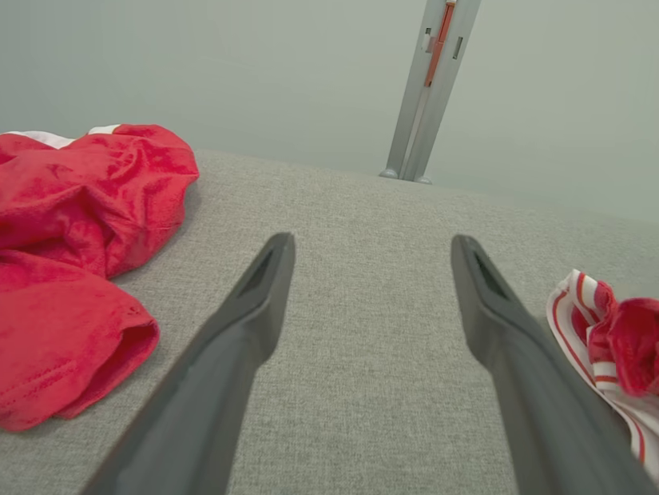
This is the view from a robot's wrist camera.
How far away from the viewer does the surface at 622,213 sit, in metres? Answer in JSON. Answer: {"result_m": 0.829}
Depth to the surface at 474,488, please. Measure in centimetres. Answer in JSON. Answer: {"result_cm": 18.3}
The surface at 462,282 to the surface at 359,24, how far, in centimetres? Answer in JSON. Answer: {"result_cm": 64.8}
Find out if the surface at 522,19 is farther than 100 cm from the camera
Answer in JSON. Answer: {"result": false}
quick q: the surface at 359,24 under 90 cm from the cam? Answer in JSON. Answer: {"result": true}
